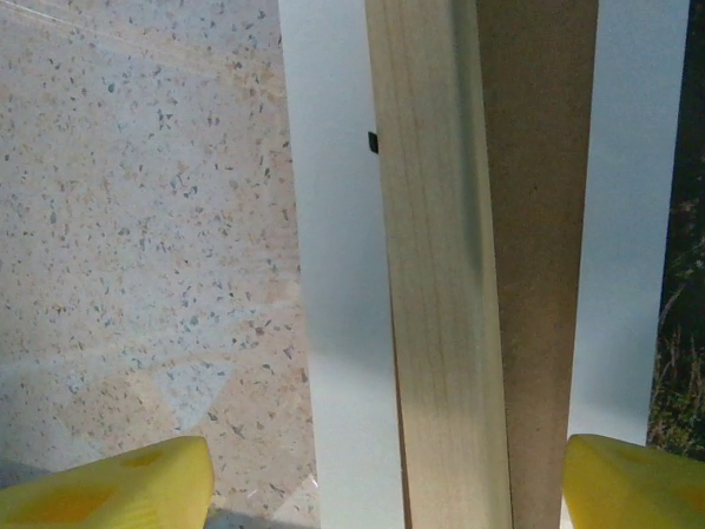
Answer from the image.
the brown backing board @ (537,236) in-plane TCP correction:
right by 3.6 cm, then up by 3.5 cm
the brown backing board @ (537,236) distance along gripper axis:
3.4 cm
